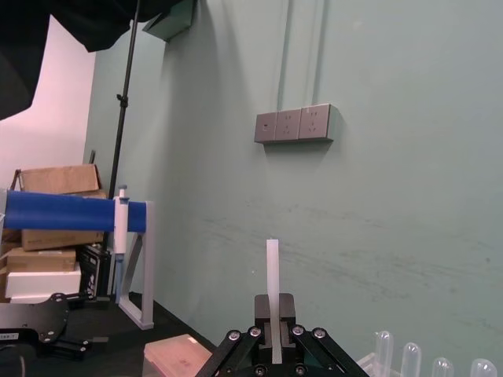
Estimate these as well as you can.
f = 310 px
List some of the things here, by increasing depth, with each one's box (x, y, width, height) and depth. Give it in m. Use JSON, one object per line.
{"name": "clear plastic tube", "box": [373, 331, 21, 46], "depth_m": 0.263}
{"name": "cardboard box", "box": [142, 335, 69, 42], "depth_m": 0.486}
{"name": "blue and white stand", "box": [0, 189, 155, 141], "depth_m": 0.540}
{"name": "gray wall socket", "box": [299, 104, 39, 37], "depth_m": 0.779}
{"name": "gray wall socket", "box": [274, 109, 27, 32], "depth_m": 0.855}
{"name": "gray wall socket", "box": [255, 112, 22, 32], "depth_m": 0.922}
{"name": "black umbrella", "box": [0, 0, 181, 120], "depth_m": 1.162}
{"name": "white box", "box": [6, 263, 75, 35], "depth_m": 1.477}
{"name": "white box", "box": [10, 295, 40, 9], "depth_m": 1.491}
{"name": "cardboard box", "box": [7, 247, 68, 26], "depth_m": 1.527}
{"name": "cardboard box", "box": [11, 164, 96, 87], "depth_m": 1.713}

